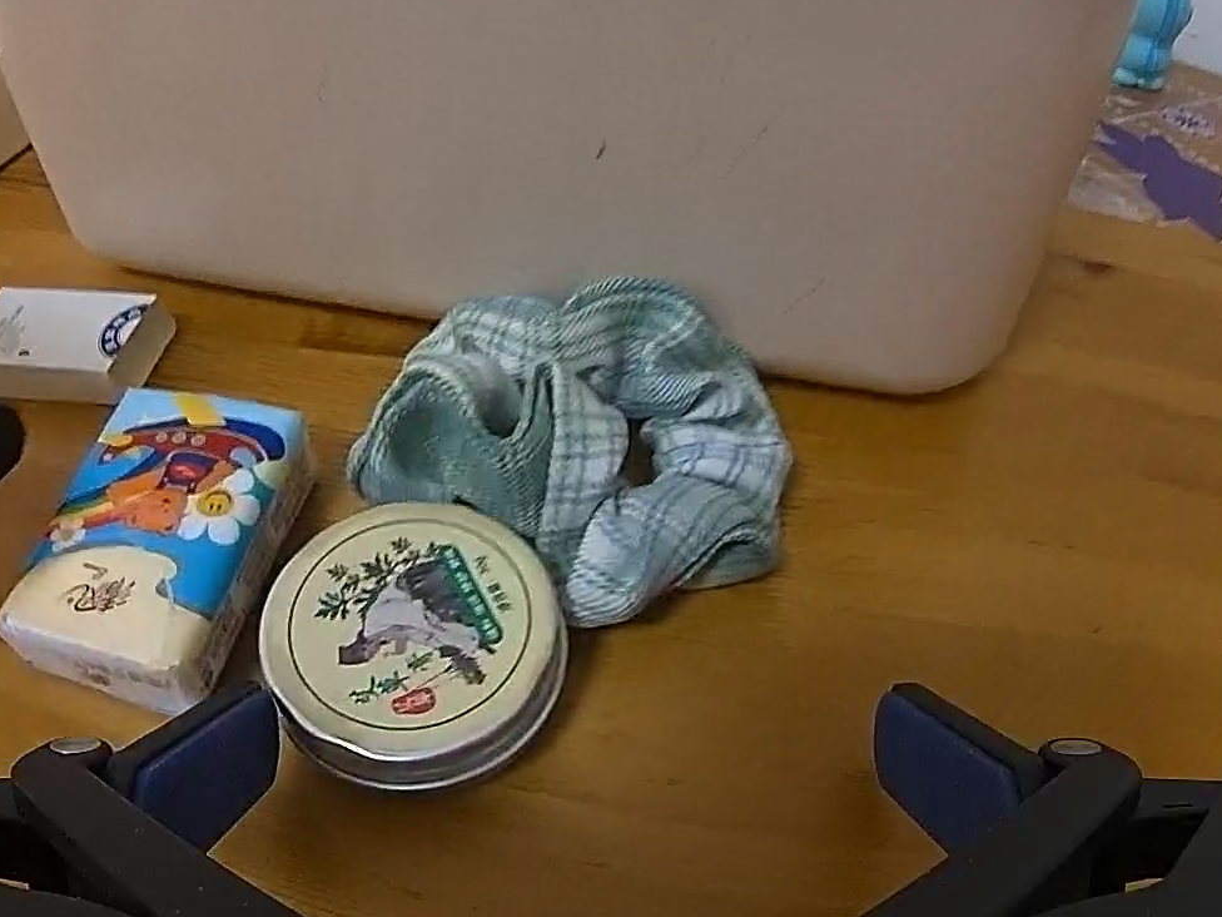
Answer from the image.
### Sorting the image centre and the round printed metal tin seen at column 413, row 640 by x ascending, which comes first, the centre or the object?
The object

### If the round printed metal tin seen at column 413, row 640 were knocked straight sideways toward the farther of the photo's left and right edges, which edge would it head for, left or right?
Right

